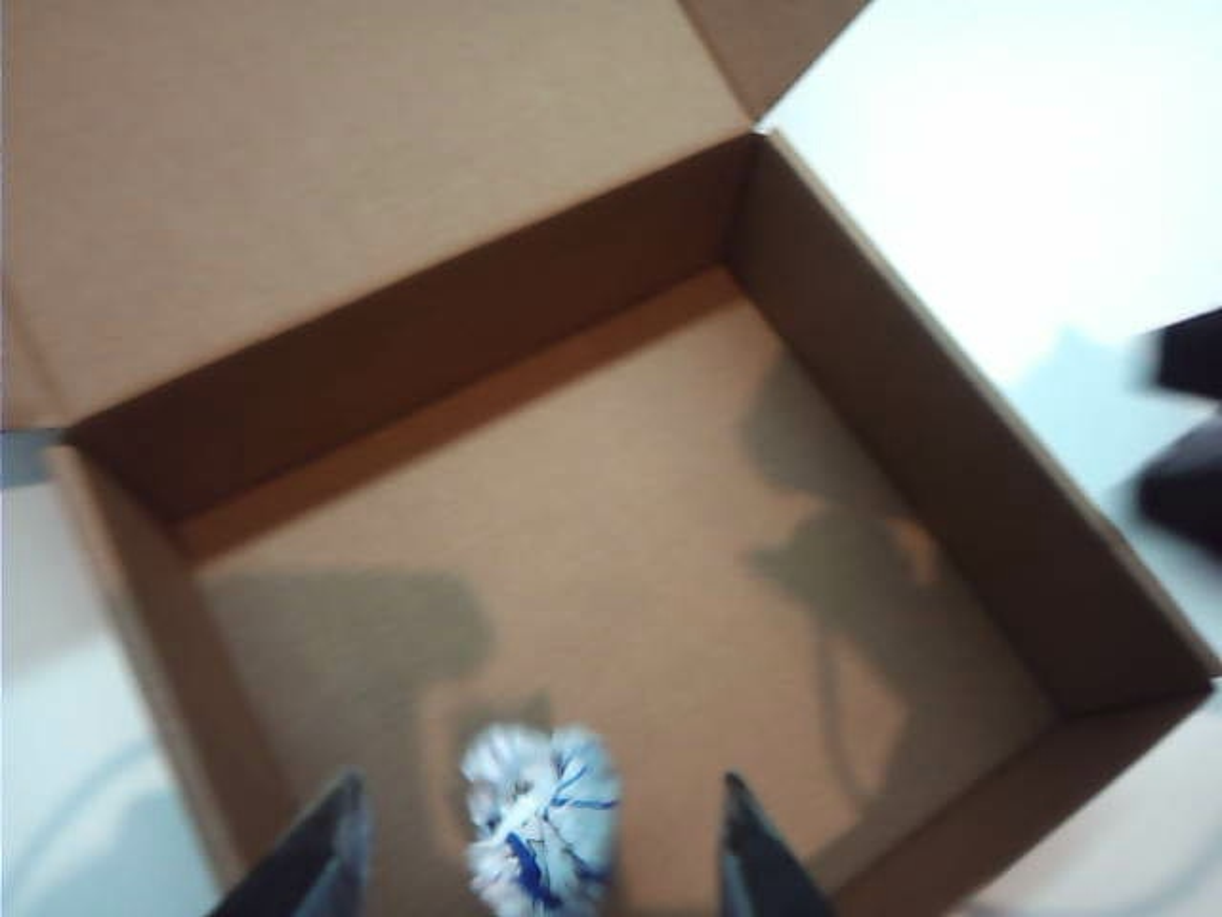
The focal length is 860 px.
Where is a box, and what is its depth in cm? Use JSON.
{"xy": [405, 300], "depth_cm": 23.3}
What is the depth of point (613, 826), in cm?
23.3
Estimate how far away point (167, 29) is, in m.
0.23
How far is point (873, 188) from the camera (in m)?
0.33
